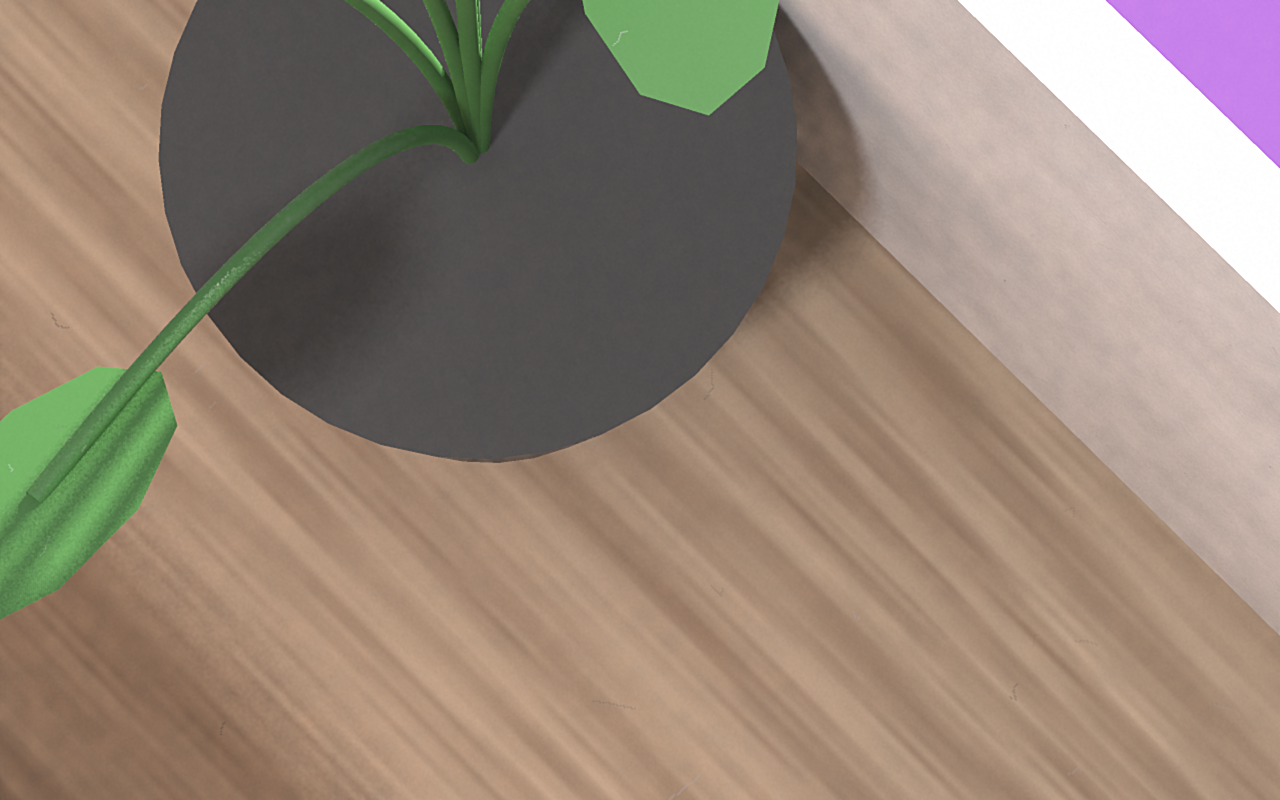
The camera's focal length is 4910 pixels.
Q: Measure the straight-line distance from pixel x=178, y=500 to pixel x=689, y=350. I need it in inches.
A: 6.7 inches
Q: Could you estimate how far pixel x=689, y=350 is from the camera (inches)?
A: 40.7 inches
Q: Is the separation between pixel x=758, y=15 and the camera under 82 inches?
A: Yes
Q: What's the distance from my viewpoint to pixel x=498, y=426 (inches)?
A: 40.5 inches
Q: Let me know whether pixel x=275, y=350 is farther from the camera than 80 inches.
A: No
